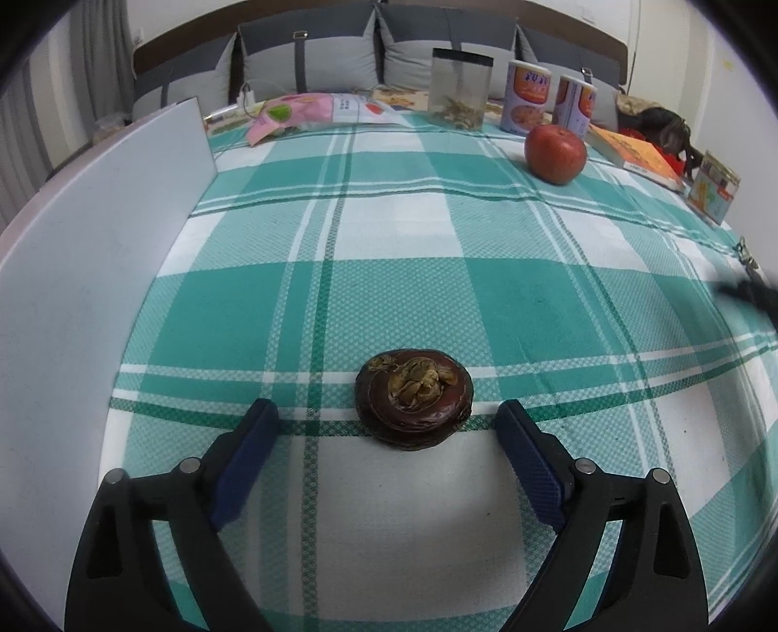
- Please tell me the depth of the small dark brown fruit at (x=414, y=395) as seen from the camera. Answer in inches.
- 3.9 inches
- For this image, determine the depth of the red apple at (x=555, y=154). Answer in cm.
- 21.9 centimetres
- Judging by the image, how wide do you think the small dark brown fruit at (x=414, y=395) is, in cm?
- 4.1 centimetres
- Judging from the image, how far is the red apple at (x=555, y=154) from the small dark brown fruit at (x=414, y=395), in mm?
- 265 millimetres
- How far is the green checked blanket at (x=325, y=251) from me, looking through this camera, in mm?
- 176 millimetres
